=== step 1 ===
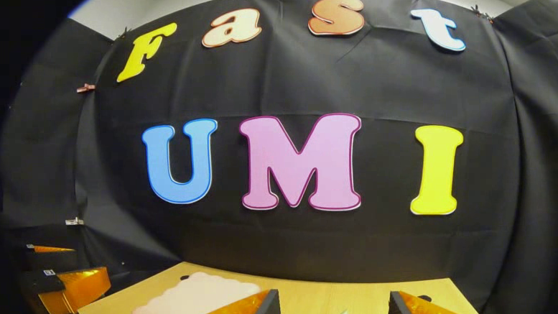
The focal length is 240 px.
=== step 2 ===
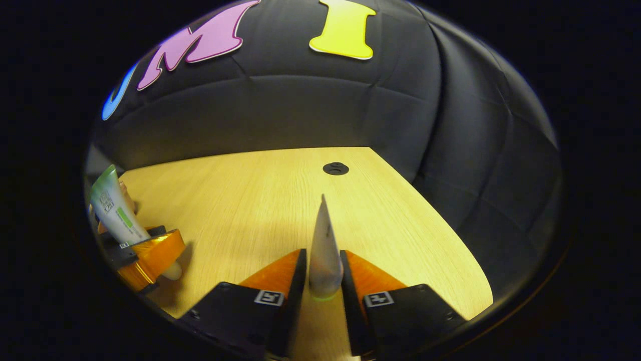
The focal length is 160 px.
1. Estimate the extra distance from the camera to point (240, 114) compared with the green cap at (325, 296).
22.8 centimeters.
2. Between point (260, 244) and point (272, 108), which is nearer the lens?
Point (260, 244).
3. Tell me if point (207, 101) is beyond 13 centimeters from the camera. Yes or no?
Yes.
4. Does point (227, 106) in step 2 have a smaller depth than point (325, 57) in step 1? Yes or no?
Yes.
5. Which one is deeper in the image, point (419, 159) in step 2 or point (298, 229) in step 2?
Point (419, 159) in step 2.
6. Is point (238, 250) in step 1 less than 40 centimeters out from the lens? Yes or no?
No.
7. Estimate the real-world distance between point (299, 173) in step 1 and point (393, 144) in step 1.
29.4 centimeters.
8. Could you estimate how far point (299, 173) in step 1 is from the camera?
66.7 centimeters.
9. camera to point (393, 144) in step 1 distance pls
60.4 centimeters.
